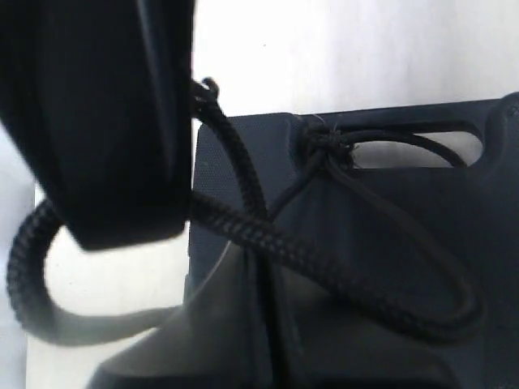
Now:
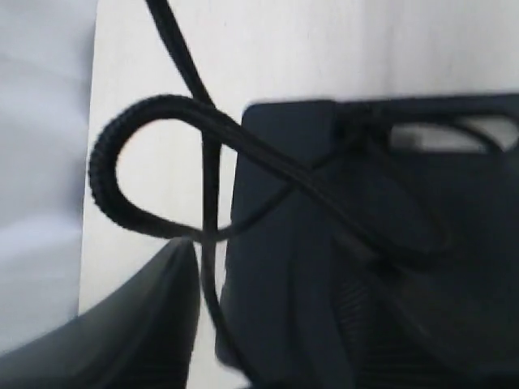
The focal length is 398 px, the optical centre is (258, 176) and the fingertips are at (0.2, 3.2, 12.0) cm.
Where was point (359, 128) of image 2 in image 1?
[321, 146]
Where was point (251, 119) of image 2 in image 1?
[206, 139]
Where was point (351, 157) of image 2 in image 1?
[315, 179]
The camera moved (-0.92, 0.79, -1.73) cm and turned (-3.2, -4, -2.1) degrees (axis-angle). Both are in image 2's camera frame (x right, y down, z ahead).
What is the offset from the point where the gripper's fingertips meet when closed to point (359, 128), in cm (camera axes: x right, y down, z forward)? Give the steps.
Same point in image 1: (321, 146)
Lens distortion: small
With the camera's turn undone = (321, 146) rotated by (3.2, 4, 2.1) degrees = (352, 126)
Disparity in x = 352 − 359 = -7 px, too small to triangulate
Estimated depth ≈ 24.7 cm
Right of the camera = (x − centre x) × depth / focal length = (359 − 258) × 24.7 / 398 = 6.3 cm
Down from the camera = (y − centre y) × depth / focal length = (128 − 176) × 24.7 / 398 = -3.0 cm
From the fingertips = (right, down, depth) − fingertips = (6.3, -3.0, 24.7) − (0.2, 3.2, 12.0) = (6.1, -6.2, 12.7) cm
Between the fingers? no
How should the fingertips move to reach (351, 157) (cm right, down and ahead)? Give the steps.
Same point in image 1: (315, 179)
Lens distortion: small
With the camera's turn undone = (315, 179) rotated by (3.2, 4, 2.1) degrees = (344, 159)
Disparity in x = 344 − 351 = -7 px, too small to triangulate
Estimated depth ≈ 24.8 cm
Right of the camera = (x − centre x) × depth / focal length = (351 − 258) × 24.8 / 398 = 5.8 cm
Down from the camera = (y − centre y) × depth / focal length = (157 − 176) × 24.8 / 398 = -1.2 cm
From the fingertips = (right, down, depth) − fingertips = (5.8, -1.2, 24.8) − (0.2, 3.2, 12.0) = (5.6, -4.4, 12.8) cm
Between the fingers? no
